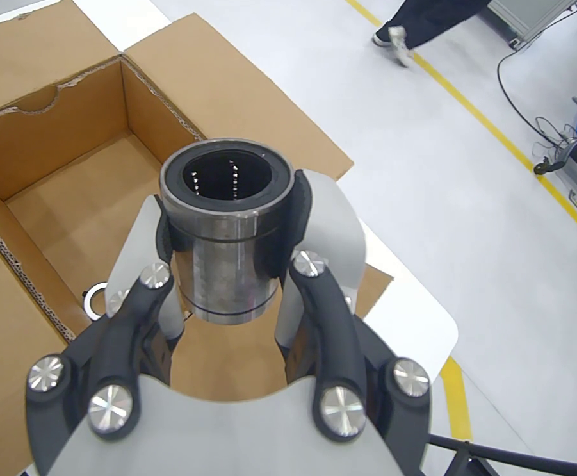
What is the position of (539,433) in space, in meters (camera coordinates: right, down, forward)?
(1.022, 0.798, 1.391)

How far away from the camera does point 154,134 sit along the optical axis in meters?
0.412

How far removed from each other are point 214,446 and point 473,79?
2771 mm

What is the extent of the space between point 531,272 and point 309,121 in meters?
1.811

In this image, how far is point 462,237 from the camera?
1.594m

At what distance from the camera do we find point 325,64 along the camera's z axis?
66.39 inches

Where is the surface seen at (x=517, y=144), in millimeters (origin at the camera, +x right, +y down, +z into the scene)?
(1473, -599, 2085)

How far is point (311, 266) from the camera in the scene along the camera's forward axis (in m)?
0.086

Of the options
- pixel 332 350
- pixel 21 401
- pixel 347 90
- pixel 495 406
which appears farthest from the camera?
pixel 347 90

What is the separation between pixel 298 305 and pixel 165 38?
0.410 m

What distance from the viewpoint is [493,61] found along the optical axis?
2417 millimetres

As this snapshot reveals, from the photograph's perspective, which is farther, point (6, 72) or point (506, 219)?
point (506, 219)

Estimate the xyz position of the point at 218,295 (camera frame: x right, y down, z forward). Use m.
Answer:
(-0.029, 0.022, 0.119)

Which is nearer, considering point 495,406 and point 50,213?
point 50,213

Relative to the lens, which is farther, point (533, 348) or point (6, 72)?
point (533, 348)

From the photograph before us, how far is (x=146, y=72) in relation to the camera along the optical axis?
33.1 centimetres

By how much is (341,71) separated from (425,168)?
71.9cm

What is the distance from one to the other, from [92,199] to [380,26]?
7.613 ft

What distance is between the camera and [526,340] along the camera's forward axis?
152.8cm

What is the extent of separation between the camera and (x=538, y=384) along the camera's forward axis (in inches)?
58.03

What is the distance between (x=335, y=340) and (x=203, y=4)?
6.674 ft

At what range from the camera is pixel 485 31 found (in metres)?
2.595

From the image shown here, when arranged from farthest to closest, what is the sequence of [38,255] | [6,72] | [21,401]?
[38,255], [6,72], [21,401]
